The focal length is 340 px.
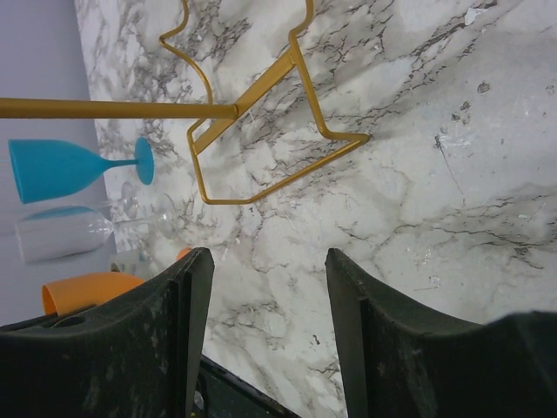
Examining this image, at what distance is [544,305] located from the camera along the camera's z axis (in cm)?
17.0

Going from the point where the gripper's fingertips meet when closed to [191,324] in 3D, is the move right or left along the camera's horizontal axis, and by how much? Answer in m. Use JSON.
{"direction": "left", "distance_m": 0.024}

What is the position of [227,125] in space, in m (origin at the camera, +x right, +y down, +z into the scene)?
(-0.042, -0.067, 0.268)

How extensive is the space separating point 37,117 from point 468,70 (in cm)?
22.9

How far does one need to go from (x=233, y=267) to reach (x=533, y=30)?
32.2cm

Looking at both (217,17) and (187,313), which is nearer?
(187,313)

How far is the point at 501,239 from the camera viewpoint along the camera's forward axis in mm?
180

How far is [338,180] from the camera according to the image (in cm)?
25.6

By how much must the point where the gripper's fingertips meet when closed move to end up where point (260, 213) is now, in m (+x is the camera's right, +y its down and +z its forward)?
(-0.014, -0.017, 0.185)

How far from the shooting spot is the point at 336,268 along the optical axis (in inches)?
4.57

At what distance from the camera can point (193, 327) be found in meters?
0.114

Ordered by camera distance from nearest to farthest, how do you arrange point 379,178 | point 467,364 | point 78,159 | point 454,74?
point 467,364, point 454,74, point 379,178, point 78,159

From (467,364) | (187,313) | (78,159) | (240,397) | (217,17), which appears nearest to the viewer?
(467,364)

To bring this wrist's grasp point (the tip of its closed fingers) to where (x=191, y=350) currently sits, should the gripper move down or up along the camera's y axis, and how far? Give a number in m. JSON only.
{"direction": "down", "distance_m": 0.026}

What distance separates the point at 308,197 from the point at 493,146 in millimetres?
140

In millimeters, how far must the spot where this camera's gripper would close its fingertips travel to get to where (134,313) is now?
77

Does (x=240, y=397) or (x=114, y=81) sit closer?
(x=240, y=397)

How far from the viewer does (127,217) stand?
2.102 ft

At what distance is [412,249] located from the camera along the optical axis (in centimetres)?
22.0

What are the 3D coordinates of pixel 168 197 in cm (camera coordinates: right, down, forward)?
(-16.1, -2.0, 48.5)

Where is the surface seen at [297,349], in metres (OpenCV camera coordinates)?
(0.015, 0.132, 0.326)

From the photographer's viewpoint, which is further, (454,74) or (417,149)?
(417,149)

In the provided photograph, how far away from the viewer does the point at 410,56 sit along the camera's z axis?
0.200 metres

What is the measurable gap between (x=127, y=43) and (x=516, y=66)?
527 millimetres

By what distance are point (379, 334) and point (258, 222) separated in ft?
0.903

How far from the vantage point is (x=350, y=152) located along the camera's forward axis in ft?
0.801

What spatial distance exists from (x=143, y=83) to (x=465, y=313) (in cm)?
49.2
